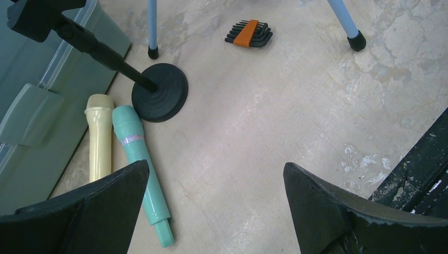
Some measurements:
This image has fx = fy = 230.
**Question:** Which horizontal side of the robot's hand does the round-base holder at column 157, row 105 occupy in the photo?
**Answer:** Left.

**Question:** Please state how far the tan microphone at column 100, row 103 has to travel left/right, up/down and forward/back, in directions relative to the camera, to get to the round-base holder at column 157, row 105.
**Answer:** Right by 4.1 inches, down by 0.2 inches, back by 0.4 inches.

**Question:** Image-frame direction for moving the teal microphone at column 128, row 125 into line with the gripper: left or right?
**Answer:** Right.

